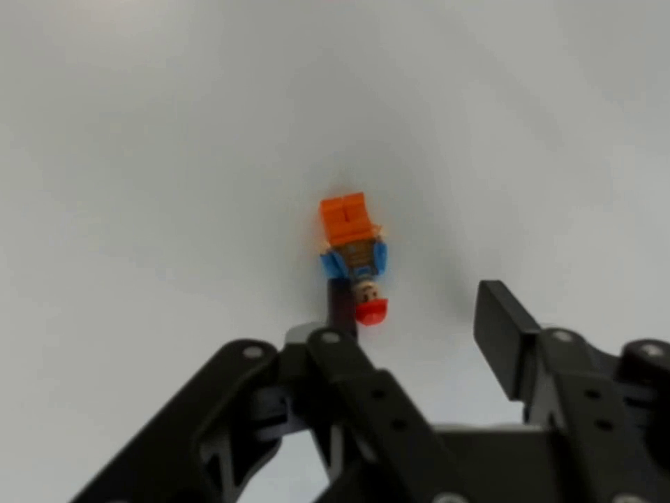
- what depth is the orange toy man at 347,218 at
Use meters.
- The orange toy man at 347,218 sits about 0.174 meters away.
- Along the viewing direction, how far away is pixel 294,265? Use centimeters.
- 17.7 centimeters, roughly.
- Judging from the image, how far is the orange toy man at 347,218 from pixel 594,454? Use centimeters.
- Around 10.9 centimeters.
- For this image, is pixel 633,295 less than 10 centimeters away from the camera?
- no
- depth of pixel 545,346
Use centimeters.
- Its depth is about 12.3 centimeters.
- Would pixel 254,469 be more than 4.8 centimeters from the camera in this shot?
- yes
